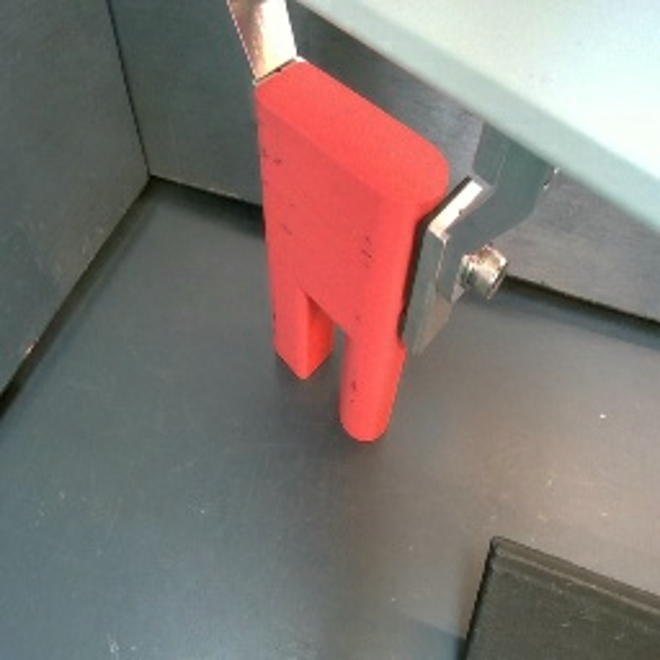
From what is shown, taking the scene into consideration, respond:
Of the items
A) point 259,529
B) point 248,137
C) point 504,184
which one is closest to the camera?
point 504,184

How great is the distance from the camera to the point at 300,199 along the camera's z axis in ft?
0.457

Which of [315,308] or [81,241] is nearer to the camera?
[315,308]

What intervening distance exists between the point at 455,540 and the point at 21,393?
0.656ft

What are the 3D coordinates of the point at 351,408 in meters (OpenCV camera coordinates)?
(0.012, 0.024, 0.169)

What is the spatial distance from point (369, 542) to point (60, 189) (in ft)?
0.660

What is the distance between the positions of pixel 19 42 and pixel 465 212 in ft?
0.757

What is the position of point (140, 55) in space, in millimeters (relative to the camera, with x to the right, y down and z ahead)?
(-110, -127, 243)

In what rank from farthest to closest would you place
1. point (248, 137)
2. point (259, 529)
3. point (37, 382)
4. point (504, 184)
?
1. point (248, 137)
2. point (37, 382)
3. point (259, 529)
4. point (504, 184)

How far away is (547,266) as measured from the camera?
21.1 centimetres

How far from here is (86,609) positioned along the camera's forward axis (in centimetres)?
14.6

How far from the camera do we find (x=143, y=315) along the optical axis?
0.210 meters

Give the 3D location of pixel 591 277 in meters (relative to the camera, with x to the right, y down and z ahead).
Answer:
(0.140, -0.022, 0.208)

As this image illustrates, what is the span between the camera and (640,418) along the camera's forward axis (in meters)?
0.190

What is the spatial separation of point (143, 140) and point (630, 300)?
28.4 centimetres

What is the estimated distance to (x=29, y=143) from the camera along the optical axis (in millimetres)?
200

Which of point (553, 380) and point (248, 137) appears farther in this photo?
point (248, 137)

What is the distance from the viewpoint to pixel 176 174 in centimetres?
24.5

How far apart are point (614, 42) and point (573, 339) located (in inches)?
7.15

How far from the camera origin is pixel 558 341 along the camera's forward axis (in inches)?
8.27

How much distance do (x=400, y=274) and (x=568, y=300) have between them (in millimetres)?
150

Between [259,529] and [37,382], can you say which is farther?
[37,382]

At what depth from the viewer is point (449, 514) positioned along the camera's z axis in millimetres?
167
